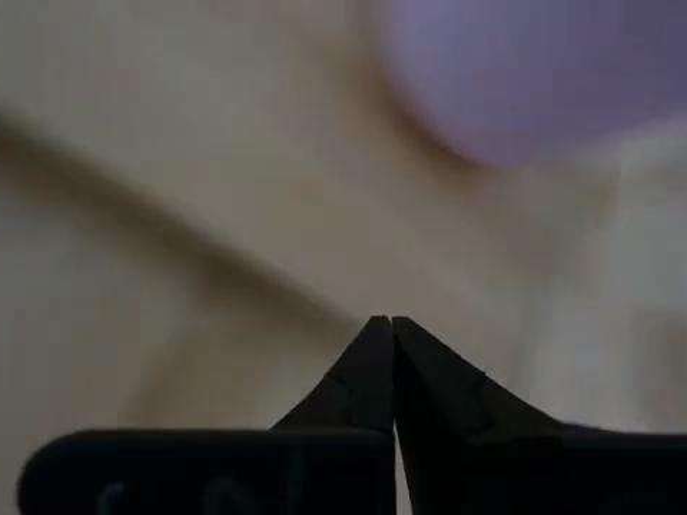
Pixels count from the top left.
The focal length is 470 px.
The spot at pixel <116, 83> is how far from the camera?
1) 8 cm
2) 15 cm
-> 2)
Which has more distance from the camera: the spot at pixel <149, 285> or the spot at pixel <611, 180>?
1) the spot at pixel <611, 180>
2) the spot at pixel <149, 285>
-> 1)
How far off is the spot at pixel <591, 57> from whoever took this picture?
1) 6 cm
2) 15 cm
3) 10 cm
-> 2)
